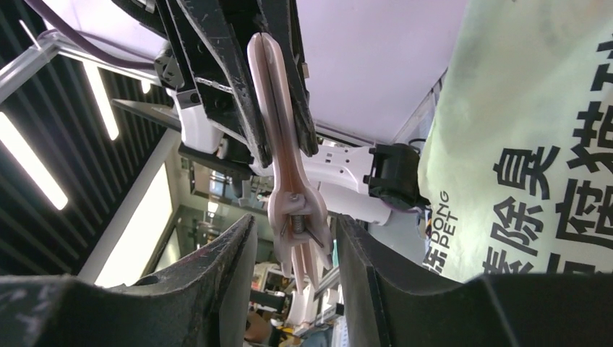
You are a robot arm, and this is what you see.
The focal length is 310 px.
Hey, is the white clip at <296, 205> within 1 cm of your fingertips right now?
nope
